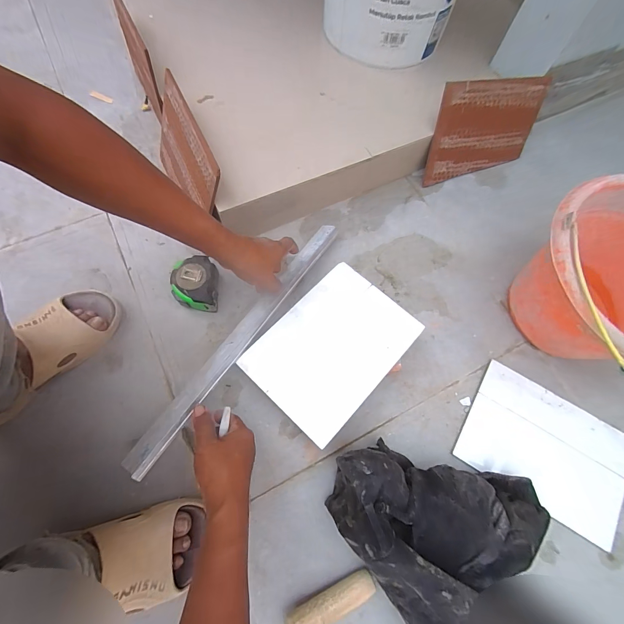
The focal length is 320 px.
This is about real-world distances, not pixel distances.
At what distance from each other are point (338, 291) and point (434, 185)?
35.3 cm

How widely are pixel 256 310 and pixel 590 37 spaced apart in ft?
2.52

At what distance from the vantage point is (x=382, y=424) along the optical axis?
51.4 centimetres

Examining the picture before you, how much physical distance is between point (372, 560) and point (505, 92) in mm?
801

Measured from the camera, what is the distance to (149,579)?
38.6cm

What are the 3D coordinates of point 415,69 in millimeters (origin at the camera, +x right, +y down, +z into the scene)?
(225, -525, 685)

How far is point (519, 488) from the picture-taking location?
0.44 metres

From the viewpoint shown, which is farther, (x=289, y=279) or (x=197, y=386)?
(x=289, y=279)

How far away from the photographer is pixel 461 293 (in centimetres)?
59.7

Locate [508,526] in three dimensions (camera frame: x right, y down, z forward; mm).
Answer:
(253, 277, 409)

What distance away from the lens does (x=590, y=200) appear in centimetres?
49.2

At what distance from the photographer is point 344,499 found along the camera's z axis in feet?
1.42

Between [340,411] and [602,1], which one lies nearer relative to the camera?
[340,411]

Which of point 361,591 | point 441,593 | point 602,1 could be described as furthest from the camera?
point 602,1

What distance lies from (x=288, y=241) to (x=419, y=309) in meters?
0.27

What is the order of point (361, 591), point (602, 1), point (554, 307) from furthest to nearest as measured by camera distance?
point (602, 1)
point (554, 307)
point (361, 591)

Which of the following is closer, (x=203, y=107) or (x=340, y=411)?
(x=340, y=411)

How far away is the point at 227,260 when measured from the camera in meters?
0.42

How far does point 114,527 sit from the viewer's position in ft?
1.31

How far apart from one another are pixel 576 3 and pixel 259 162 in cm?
62.7

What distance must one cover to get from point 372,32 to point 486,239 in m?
0.47

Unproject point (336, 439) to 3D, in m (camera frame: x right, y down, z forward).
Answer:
(0.038, 0.202, 0.502)

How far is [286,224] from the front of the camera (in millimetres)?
631
